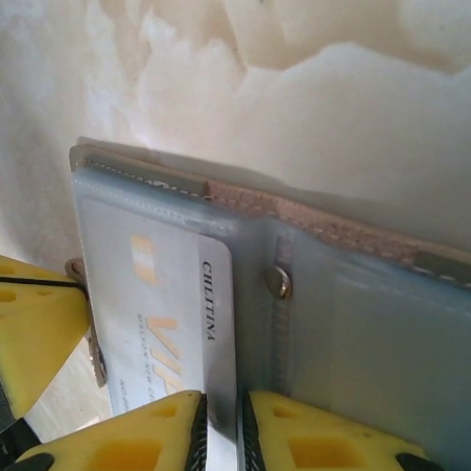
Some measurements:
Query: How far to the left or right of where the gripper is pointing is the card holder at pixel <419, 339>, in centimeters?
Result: right by 2.9 centimeters
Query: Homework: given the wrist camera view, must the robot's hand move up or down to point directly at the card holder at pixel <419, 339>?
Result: up
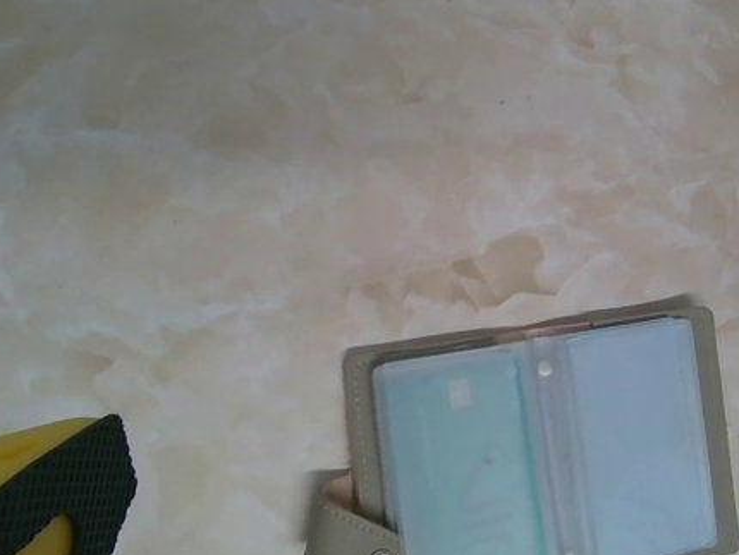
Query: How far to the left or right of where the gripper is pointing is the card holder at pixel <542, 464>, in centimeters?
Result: right by 3.1 centimeters
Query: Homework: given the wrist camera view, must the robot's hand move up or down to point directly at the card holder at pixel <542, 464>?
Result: down
